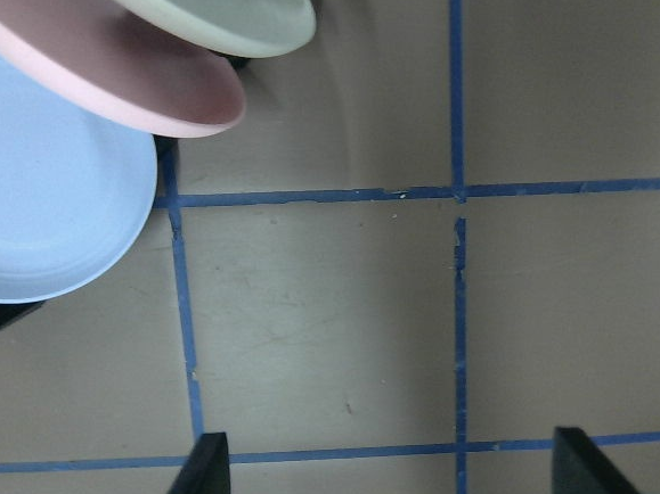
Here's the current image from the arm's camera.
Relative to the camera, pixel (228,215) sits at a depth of 448 millimetres.
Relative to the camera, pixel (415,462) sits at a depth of 492 millimetres.
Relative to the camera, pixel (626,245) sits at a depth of 452 millimetres.
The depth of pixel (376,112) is 432 millimetres.
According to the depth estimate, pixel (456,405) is 481 millimetres from the camera.
